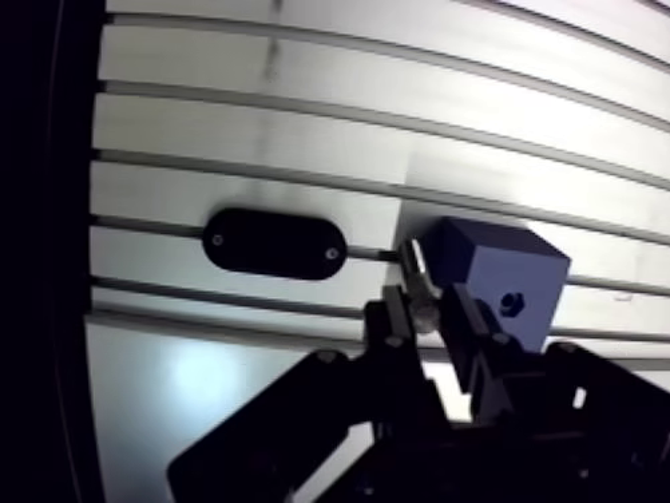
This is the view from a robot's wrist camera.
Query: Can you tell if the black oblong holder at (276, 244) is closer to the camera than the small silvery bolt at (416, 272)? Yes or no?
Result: No
